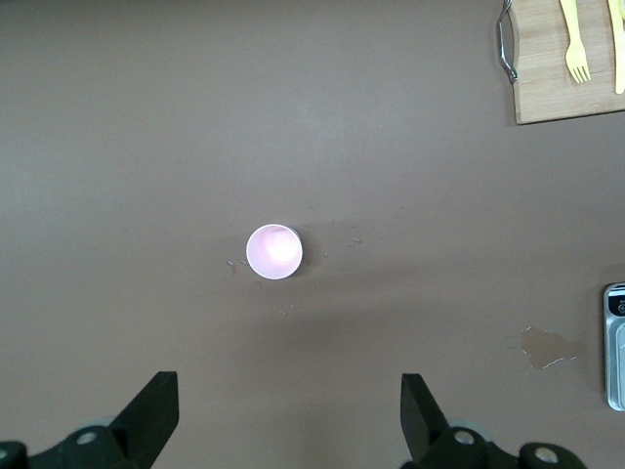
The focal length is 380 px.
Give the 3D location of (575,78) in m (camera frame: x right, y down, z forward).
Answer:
(0.369, -0.227, 0.532)

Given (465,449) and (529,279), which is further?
(529,279)

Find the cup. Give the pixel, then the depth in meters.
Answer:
(274, 252), 0.576 meters

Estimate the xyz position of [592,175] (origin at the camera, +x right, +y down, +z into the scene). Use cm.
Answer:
(41.2, -9.4, 55.8)

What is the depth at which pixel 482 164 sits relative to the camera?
1.853 ft

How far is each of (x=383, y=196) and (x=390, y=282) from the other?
135mm

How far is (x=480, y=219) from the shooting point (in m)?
0.575

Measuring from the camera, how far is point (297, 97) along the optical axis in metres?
0.567

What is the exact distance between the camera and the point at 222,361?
627 millimetres

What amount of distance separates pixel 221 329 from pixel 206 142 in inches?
11.85

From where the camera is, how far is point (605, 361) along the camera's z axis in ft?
1.904

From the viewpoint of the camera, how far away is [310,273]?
601 millimetres

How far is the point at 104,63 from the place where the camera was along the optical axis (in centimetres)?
57.5

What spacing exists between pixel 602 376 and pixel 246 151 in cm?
66.3

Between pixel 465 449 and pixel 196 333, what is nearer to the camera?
pixel 465 449

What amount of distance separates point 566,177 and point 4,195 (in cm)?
88.3

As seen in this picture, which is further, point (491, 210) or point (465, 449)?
point (491, 210)

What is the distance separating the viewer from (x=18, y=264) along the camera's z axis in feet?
2.048
